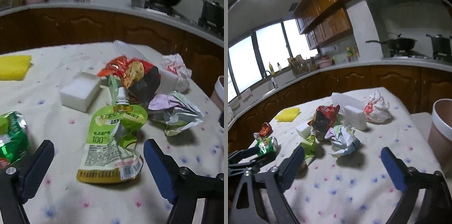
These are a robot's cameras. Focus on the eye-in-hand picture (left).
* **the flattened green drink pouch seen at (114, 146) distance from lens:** 6.5 in.
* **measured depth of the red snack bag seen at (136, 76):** 8.1 in.
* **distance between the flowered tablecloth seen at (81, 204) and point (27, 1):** 79.7 in.
